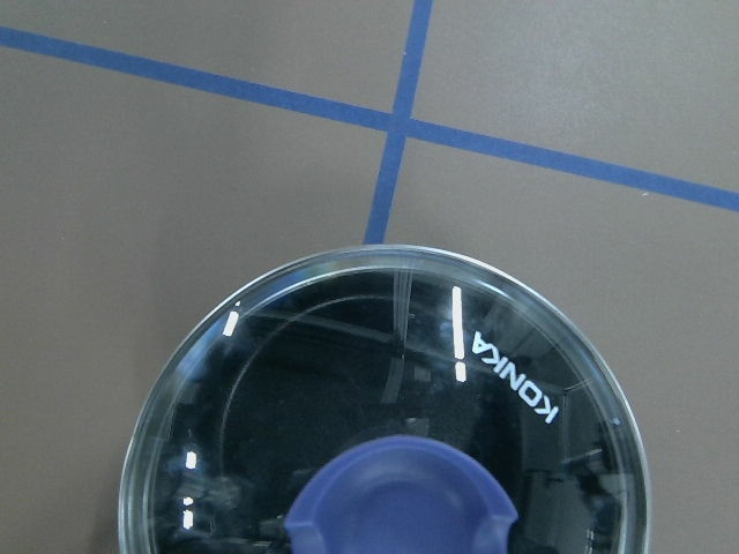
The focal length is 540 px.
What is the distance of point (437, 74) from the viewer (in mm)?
286

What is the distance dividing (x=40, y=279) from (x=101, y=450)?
0.091 meters

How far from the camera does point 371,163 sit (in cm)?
28.1

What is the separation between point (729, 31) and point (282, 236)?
0.886ft

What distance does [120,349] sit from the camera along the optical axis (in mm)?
269

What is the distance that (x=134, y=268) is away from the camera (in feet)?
0.894

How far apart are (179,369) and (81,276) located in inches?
3.33

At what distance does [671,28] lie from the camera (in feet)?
0.961

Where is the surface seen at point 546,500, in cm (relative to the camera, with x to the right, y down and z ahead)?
(8.0, 10.0, 24.1)

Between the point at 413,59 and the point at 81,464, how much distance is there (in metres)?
0.268

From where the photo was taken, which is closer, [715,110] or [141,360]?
[141,360]

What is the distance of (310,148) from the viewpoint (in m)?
0.281

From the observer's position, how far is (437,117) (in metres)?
0.285

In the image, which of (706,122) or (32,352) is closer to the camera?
(32,352)

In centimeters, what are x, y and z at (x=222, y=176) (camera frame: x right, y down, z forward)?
(-7.6, -5.4, 27.8)

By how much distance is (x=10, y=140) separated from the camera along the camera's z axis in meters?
0.275

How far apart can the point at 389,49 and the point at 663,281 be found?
0.190m

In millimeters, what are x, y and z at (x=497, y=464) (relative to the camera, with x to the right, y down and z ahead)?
(58, 84, 242)

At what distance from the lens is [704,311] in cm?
28.2

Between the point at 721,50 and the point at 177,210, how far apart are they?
307 millimetres

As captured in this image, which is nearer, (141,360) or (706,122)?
(141,360)
